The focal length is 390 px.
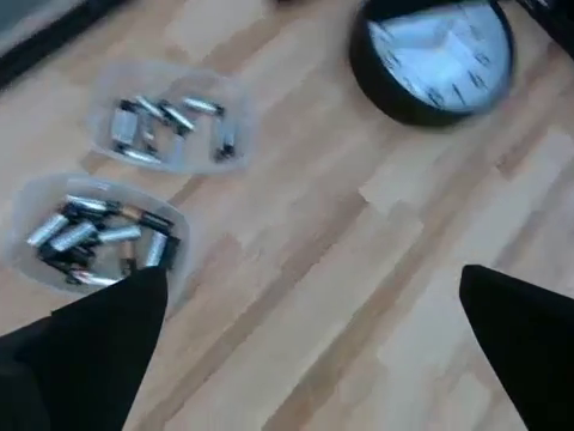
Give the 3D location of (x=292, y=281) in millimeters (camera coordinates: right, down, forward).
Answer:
(6, 73, 426)

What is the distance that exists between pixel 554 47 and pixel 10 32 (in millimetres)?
767

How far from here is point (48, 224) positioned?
14.41 inches

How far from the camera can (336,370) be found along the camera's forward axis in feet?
1.364

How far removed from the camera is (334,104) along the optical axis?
0.496 metres

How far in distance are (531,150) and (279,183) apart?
0.390m

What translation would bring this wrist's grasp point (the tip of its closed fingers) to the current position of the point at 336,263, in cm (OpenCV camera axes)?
(4.8, 3.5, 33.6)

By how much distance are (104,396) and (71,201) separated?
0.354 meters

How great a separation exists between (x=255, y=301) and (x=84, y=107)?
27.6 centimetres

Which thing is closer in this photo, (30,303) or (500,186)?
(30,303)

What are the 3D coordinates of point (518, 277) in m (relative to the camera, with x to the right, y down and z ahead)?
(0.304, 0.081, 0.508)

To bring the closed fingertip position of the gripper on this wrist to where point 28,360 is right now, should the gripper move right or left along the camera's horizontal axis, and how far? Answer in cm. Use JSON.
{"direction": "left", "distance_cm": 4.8}

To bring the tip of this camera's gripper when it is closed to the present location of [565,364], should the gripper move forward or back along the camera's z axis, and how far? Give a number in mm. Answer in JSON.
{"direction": "back", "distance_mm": 36}

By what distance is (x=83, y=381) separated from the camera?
0.069 metres

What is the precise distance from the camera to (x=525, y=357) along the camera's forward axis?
0.083 meters

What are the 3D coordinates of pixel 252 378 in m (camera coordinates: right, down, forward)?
(-0.035, 0.166, 0.391)

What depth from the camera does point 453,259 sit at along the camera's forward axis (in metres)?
0.489

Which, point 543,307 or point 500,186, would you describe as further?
point 500,186

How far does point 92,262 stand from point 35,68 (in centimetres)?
21.9

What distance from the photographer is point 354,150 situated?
487 millimetres

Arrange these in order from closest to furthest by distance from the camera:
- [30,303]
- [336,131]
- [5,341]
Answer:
1. [5,341]
2. [30,303]
3. [336,131]

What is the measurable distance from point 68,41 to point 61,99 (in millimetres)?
69

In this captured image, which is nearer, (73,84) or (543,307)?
(543,307)

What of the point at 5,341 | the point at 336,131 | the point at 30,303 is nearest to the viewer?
the point at 5,341

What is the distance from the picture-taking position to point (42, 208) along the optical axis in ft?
1.232

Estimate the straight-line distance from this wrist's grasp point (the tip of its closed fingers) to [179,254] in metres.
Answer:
0.315

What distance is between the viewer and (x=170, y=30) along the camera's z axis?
46.1 centimetres
